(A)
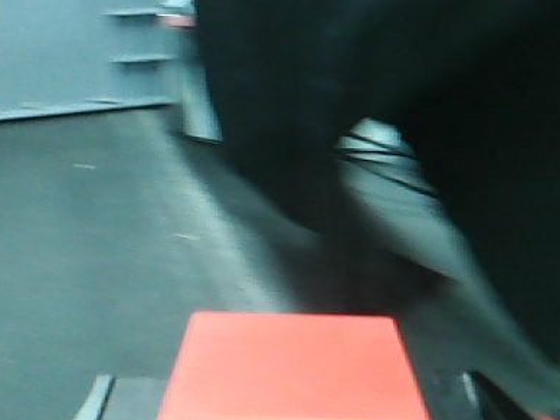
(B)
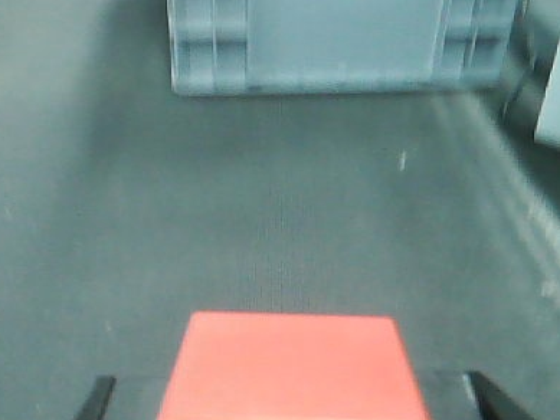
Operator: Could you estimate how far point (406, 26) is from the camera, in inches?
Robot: 31.4 in
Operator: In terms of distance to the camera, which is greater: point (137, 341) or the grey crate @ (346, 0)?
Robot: The grey crate @ (346, 0)
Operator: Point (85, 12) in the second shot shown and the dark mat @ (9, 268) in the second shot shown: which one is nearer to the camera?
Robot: The dark mat @ (9, 268) in the second shot shown
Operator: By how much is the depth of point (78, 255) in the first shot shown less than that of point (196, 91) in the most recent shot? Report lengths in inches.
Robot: 6.1 in
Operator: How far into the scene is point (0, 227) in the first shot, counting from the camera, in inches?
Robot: 27.5 in
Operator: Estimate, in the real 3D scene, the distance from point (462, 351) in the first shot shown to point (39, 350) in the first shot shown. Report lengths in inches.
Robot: 12.3 in
